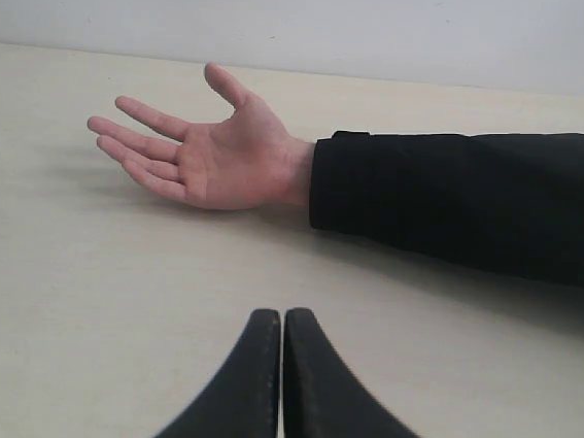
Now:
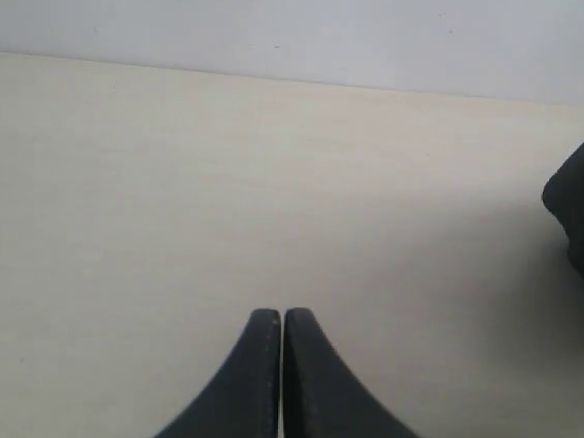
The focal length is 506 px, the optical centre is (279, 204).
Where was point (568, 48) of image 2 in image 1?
[565, 39]
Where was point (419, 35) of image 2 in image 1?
[417, 26]
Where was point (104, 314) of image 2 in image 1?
[102, 307]
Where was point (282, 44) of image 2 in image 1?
[279, 35]
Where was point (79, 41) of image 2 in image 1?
[75, 33]
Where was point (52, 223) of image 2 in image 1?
[48, 215]
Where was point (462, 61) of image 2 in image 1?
[460, 52]
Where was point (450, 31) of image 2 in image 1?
[448, 21]
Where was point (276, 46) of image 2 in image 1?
[273, 38]
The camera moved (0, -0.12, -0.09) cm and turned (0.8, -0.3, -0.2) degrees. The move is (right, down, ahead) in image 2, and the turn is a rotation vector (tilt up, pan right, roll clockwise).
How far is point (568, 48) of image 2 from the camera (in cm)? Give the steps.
Match in image 1: (565, 39)
Lens distortion: small
With the camera's turn undone = (565, 39) rotated by (-0.8, 0.3, 0.2) degrees = (568, 47)
Disparity in y = 47 - 48 = -1 px, too small to triangulate
Depth by eye ≈ 60.0 cm
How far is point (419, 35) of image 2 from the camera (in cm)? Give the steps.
Match in image 1: (417, 26)
Lens distortion: small
With the camera's turn undone = (417, 26) rotated by (-0.8, 0.3, 0.2) degrees = (420, 34)
Disparity in x = 420 - 419 = 1 px, too small to triangulate
Depth by eye ≈ 62.0 cm
